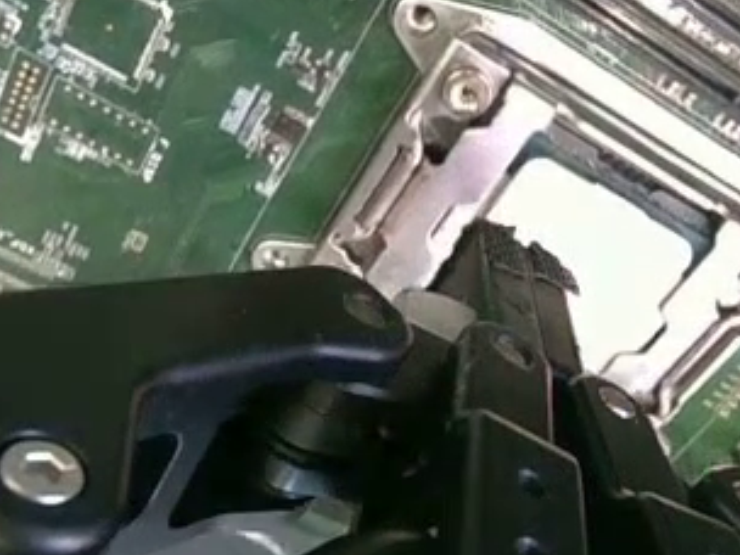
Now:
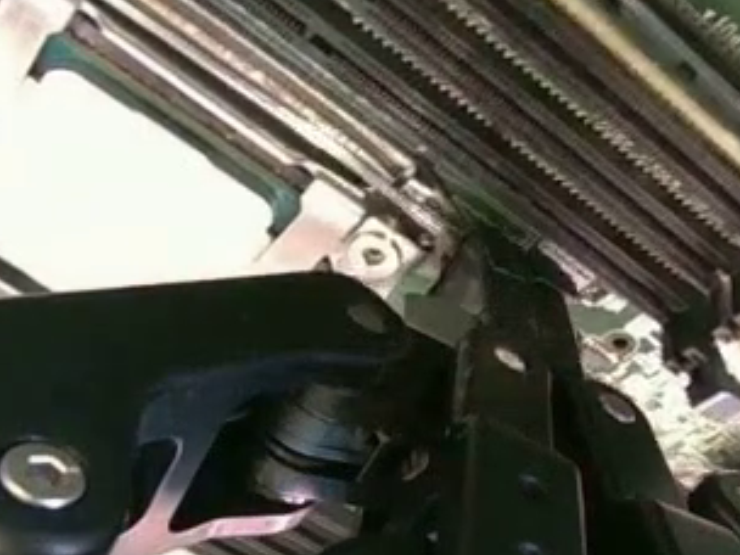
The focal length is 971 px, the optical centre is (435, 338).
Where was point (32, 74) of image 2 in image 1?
[512, 166]
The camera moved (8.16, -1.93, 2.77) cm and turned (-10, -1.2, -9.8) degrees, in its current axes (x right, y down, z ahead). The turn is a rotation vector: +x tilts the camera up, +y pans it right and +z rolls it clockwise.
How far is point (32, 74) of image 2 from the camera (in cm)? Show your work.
Same point in image 1: (512, 166)
Lens distortion: small
Corrected for the turn = (512, 166) rotated by (10, 1.2, 9.8) degrees = (581, 3)
Disparity in x = 581 − 32 = 549 px
Pixels from centre = 581 − 435 = 146 px
Depth = (focal length × move right − pixels from centre × move ahead) ÷ disparity = (971 × 8.16 − 146 × 2.77) ÷ 549 = (7923.36 − 404.42) ÷ 549 = 7518.94 ÷ 549 = 13.7 cm
